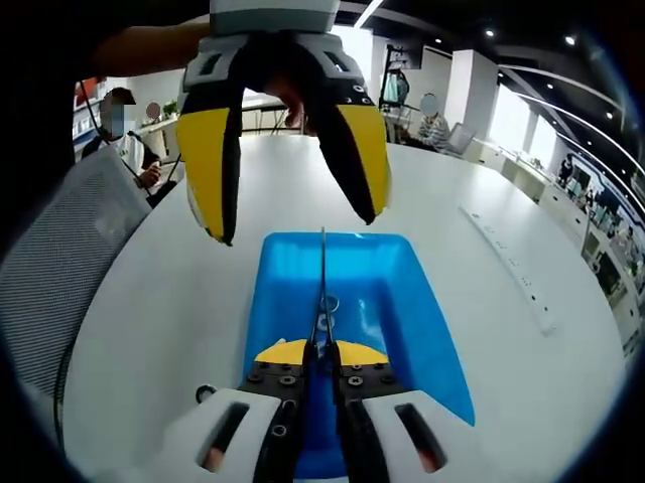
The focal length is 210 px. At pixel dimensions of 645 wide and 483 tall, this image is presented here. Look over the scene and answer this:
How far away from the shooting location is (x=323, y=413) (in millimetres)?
111

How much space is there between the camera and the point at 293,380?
0.216 ft

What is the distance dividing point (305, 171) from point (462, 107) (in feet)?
13.53

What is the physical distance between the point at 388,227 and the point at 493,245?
195 millimetres

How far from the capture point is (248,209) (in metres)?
0.29

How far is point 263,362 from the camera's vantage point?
7.8cm

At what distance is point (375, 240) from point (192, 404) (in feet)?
0.65

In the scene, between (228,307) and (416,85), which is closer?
(228,307)

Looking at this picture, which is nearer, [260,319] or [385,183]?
[385,183]

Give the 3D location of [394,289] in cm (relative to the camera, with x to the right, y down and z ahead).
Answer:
(6.4, 3.9, 18.2)

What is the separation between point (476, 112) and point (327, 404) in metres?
4.54

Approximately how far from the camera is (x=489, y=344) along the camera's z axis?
0.15m

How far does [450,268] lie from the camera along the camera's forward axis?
0.23 metres

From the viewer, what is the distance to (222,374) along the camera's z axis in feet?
0.41

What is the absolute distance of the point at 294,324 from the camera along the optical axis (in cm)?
16.4

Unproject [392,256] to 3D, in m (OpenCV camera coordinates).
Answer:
(0.062, 0.009, 0.185)

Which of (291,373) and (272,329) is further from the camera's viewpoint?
(272,329)
